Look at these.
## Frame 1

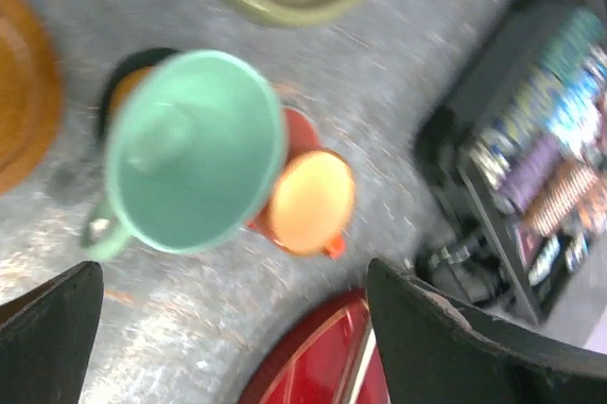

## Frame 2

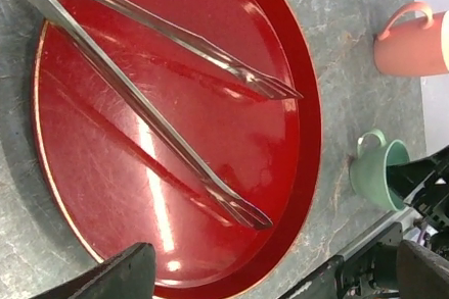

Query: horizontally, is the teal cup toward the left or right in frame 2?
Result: right
